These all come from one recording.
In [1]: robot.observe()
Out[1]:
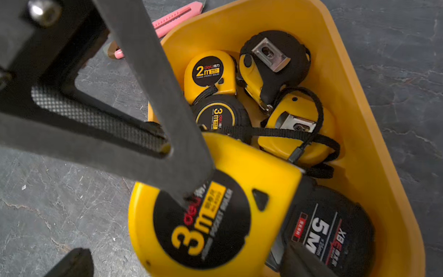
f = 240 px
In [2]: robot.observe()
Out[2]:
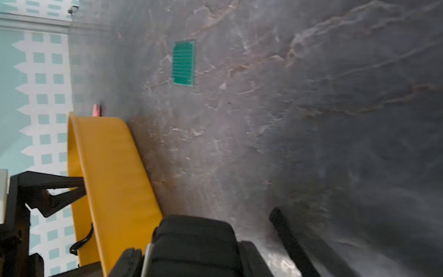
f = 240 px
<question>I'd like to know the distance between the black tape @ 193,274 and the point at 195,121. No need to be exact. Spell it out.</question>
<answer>Twelve centimetres.</answer>
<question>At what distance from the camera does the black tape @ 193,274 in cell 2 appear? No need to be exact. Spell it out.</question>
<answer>Seven centimetres.</answer>
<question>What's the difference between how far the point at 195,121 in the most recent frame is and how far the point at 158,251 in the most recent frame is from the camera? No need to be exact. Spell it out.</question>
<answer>Ten centimetres.</answer>
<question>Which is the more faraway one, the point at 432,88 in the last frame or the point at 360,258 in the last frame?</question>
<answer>The point at 360,258 in the last frame.</answer>
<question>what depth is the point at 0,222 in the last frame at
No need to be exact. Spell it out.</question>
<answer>Seventeen centimetres.</answer>
